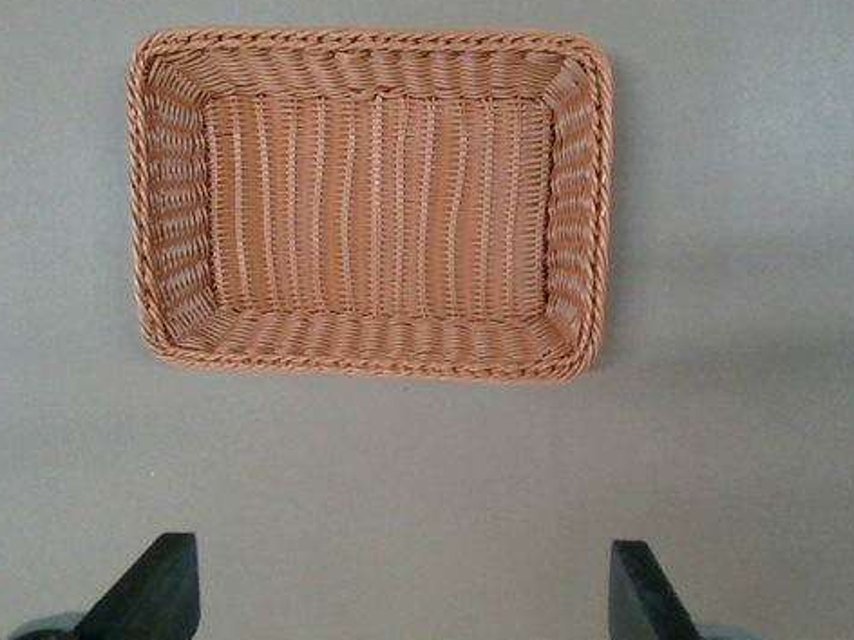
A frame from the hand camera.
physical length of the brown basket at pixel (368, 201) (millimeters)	342
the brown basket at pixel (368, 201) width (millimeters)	243
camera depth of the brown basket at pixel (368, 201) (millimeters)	556
